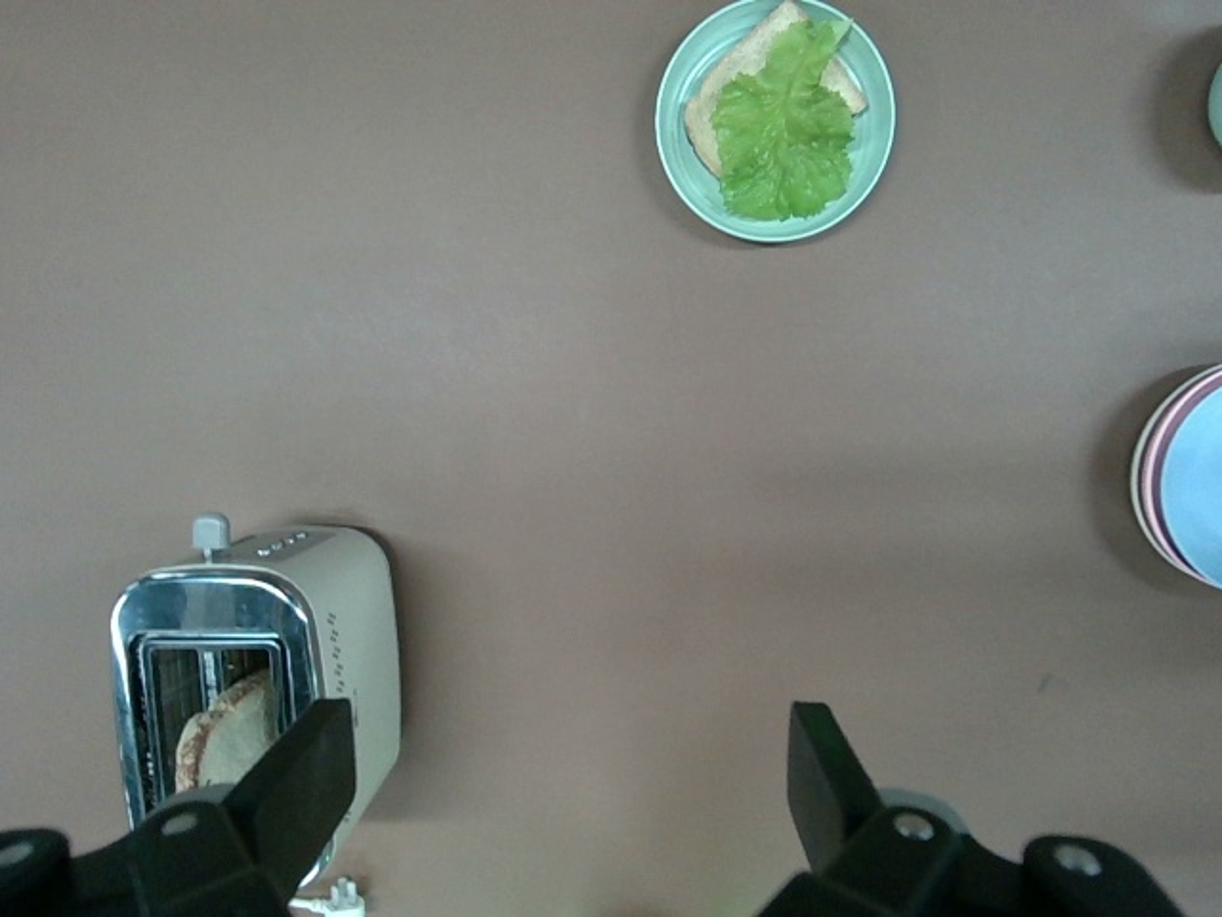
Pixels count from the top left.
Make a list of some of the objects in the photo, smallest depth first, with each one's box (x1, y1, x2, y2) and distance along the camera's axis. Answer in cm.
bread slice: [176, 671, 277, 791]; 49.7 cm
white toaster: [111, 514, 401, 885]; 51.8 cm
bread slice: [684, 0, 867, 178]; 60.5 cm
green lettuce leaf: [712, 21, 853, 220]; 60.6 cm
mint green plate: [655, 0, 895, 243]; 61.6 cm

